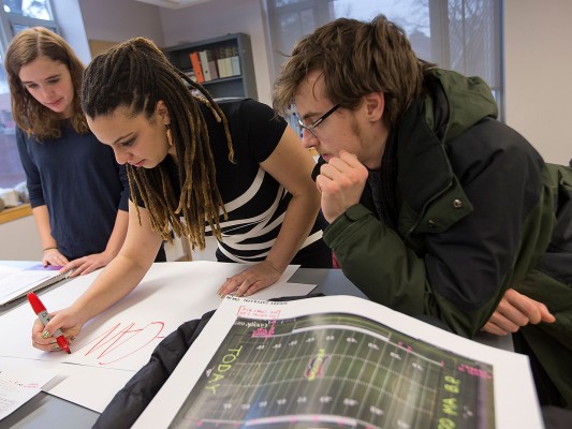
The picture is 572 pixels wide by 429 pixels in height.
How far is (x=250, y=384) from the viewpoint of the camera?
0.55 m

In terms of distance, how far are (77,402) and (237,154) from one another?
67cm

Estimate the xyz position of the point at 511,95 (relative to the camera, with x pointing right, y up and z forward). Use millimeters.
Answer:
(2049, 1079, 3749)

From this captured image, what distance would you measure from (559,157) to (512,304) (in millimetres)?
3768

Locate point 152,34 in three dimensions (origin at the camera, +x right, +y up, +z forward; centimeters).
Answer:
(-159, 214, 484)

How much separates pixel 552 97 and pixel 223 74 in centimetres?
318

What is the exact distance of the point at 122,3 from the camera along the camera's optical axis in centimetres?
441

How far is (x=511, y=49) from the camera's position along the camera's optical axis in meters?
3.64

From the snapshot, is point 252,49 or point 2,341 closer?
point 2,341

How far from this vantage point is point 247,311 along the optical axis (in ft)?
2.36

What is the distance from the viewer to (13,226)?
3.06 m

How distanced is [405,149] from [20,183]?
3.54 meters

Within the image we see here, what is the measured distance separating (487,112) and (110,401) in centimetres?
81

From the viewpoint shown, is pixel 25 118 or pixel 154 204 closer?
pixel 154 204

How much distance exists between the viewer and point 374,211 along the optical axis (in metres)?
0.97

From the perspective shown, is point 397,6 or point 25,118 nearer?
point 25,118

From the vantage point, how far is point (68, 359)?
2.67ft

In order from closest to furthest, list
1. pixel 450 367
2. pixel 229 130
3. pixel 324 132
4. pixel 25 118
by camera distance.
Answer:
pixel 450 367 < pixel 324 132 < pixel 229 130 < pixel 25 118

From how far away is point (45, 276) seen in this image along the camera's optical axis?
131 centimetres

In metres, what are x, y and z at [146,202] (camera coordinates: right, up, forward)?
(-0.38, 0.03, 1.11)

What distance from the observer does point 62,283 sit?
1.27m

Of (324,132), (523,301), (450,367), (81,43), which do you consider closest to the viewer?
(450,367)

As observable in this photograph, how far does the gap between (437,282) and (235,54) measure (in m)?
4.23
